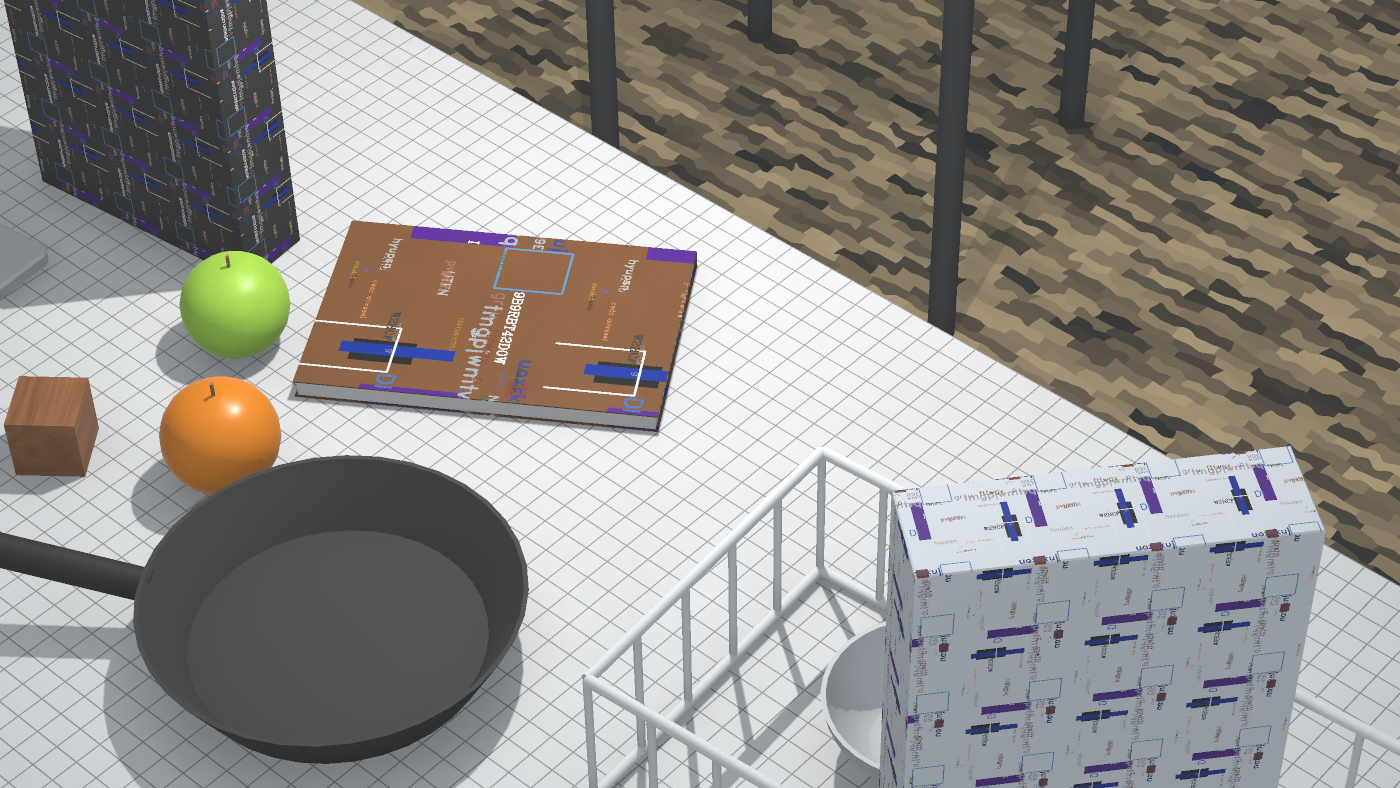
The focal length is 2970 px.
> The block at (51, 426) from the pan at (318, 604), distance (m)? Number only.
0.22
> Let me know the depth of the book at (499, 326). (Unit: m) Number only.
2.02
> what is distance of the pan at (318, 604) to the camera
(Unit: m) Number only.
1.85
> How far is it from the book at (499, 326) over to point (454, 480) (m)? Number only.
0.18
